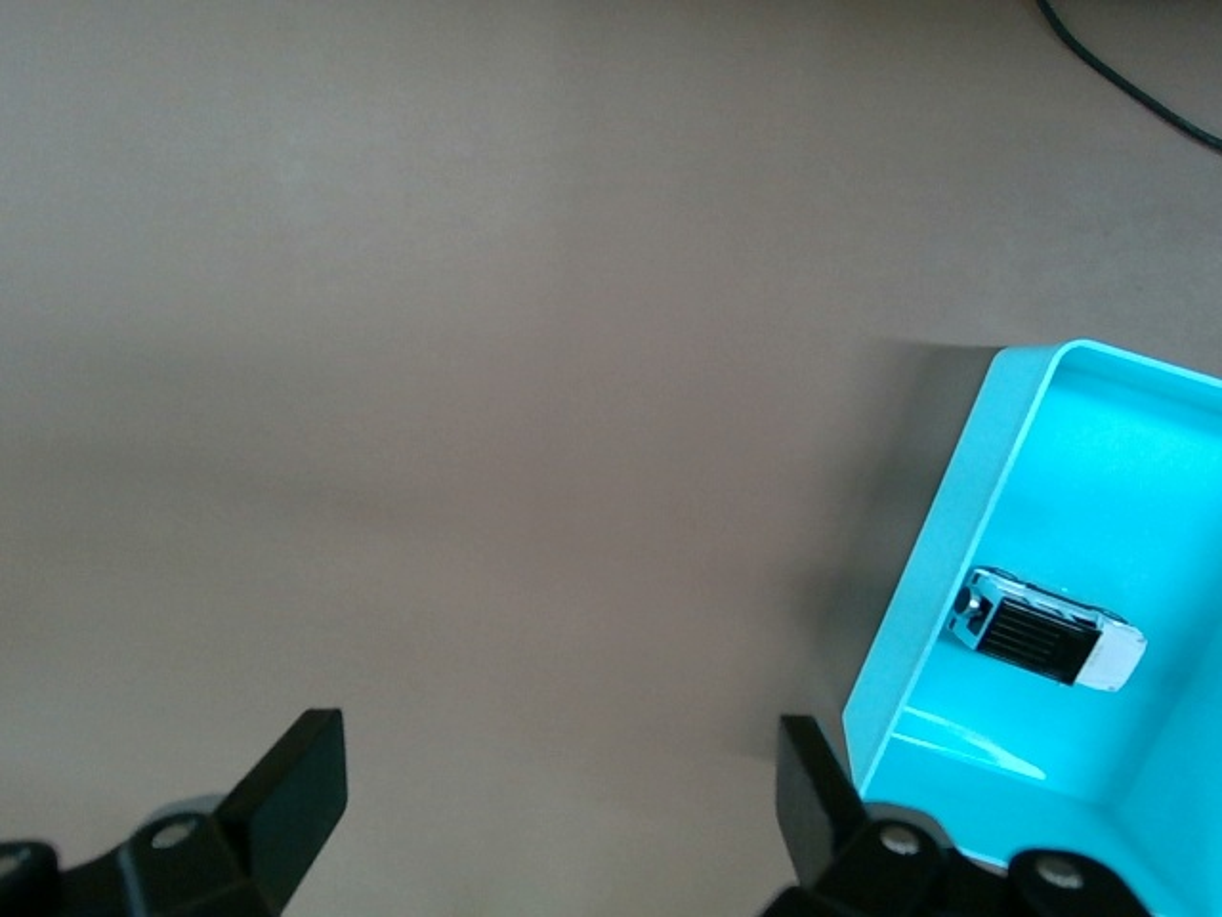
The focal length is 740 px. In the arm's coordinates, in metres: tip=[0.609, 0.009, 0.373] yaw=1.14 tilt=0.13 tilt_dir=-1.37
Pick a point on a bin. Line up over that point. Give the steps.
Bin: at (940, 572)
Where the gripper would land: (651, 442)
Error right in the image ≈ 0.176 m
Error up in the image ≈ -0.060 m
Image right, in the arm's axes = (cos(yaw), sin(yaw)) = (cos(1.14), sin(1.14)) = (0.418, 0.909)
Image up, in the arm's axes = (-sin(yaw), cos(yaw)) = (-0.909, 0.418)
Move = error right × image right + error up × image up = 0.176 × (0.418, 0.909) + (-0.060) × (-0.909, 0.418) = (0.128, 0.135) m
Goal = tip + move = (0.609, 0.009) + (0.128, 0.135) = (0.737, 0.144) m
Distance to move = √(0.128² + 0.135²) = 0.186 m
Lined up before moving (within 0.02 m)? 0.186 ≥ 0.02, so no
